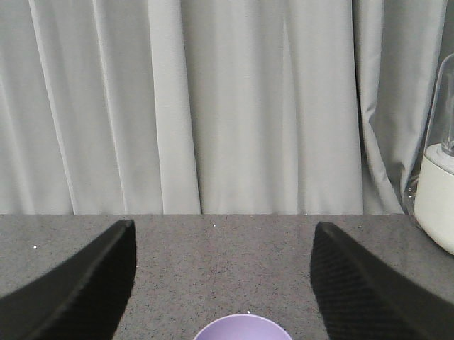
Compared with the jaws, the lavender bowl is off to the right.
To line up on the lavender bowl, the camera view shows the gripper should go down.
